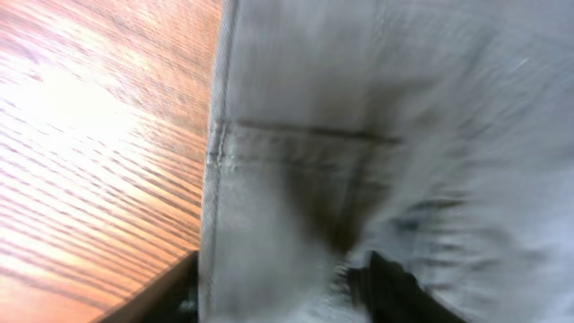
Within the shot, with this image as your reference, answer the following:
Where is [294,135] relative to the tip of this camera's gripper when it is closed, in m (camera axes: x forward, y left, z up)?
(0.037, -0.004, 0.046)

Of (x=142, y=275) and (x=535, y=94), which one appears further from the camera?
(x=142, y=275)

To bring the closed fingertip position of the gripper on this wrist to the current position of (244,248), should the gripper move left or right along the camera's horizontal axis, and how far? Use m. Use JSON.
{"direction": "left", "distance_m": 0.022}

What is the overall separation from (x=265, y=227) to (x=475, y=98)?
117 mm

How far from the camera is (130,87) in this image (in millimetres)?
121

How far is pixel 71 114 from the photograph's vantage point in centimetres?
12.5

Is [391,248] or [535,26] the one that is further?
[391,248]

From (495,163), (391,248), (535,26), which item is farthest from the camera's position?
(391,248)

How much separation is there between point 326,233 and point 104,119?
12.1 cm

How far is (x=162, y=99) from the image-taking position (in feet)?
0.407

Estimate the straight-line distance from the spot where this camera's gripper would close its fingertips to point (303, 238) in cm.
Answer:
6.3

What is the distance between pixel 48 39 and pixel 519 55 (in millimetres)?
189

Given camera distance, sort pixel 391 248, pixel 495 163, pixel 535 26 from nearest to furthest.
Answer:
pixel 535 26
pixel 495 163
pixel 391 248

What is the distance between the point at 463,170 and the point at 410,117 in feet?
0.141

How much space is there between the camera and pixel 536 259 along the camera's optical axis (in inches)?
7.00

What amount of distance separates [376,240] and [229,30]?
12.8 centimetres

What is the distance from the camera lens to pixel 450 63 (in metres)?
0.121

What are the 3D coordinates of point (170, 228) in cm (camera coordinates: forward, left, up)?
(15.5, 6.2, -3.5)

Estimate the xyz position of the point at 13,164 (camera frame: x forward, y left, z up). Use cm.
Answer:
(13.4, 12.7, -0.1)

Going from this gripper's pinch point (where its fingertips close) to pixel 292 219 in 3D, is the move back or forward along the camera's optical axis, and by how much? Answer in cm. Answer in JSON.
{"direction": "forward", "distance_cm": 5.8}

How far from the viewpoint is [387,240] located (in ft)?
0.532

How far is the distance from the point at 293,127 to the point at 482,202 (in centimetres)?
11.1

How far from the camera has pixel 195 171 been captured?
140mm

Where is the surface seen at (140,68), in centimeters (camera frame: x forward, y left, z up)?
(11.8, 6.0, 3.8)

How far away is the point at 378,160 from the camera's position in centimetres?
14.0

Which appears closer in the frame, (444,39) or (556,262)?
(444,39)

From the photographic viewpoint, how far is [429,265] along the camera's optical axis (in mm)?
170
